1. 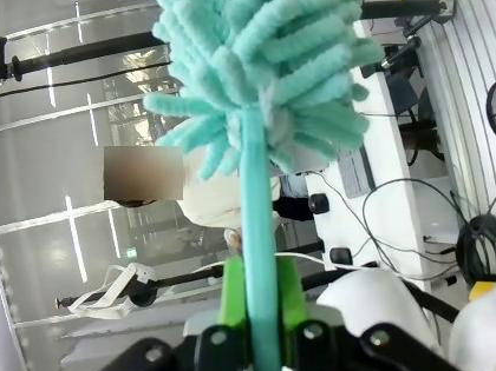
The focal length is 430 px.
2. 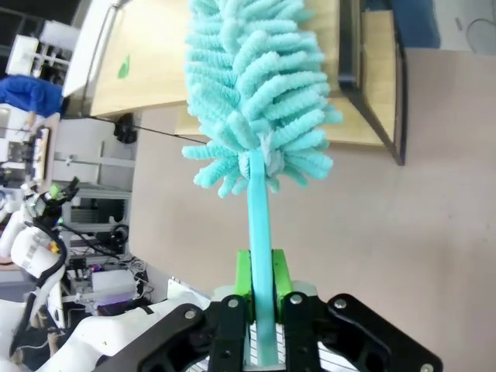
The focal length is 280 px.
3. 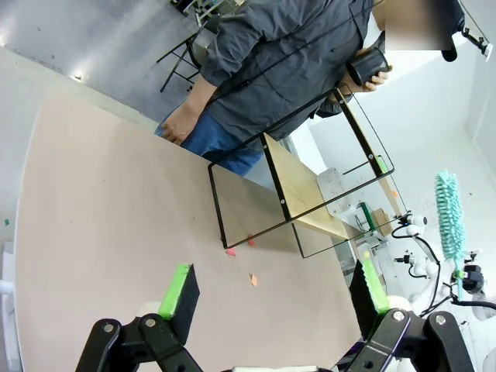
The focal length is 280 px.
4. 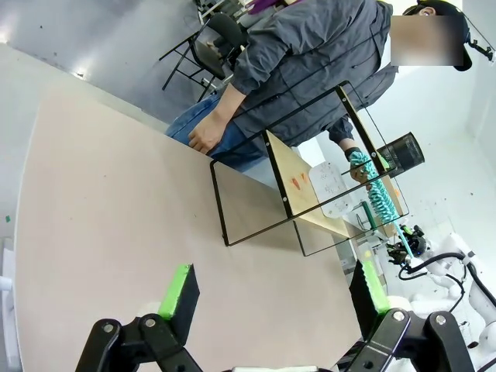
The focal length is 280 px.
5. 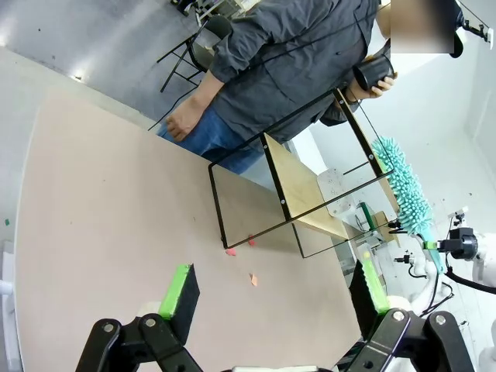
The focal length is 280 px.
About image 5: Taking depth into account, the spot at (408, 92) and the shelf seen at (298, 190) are 225 cm apart.
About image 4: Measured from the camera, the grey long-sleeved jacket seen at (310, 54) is 63 cm away.
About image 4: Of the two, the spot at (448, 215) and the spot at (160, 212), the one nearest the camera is the spot at (160, 212).
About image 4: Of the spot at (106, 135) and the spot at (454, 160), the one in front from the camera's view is the spot at (106, 135).
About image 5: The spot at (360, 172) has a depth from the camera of 304 cm.
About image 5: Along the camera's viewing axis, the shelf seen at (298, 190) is 59 cm out.
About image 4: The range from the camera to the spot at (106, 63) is 150 cm.
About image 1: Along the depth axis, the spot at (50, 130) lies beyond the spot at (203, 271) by 129 cm.
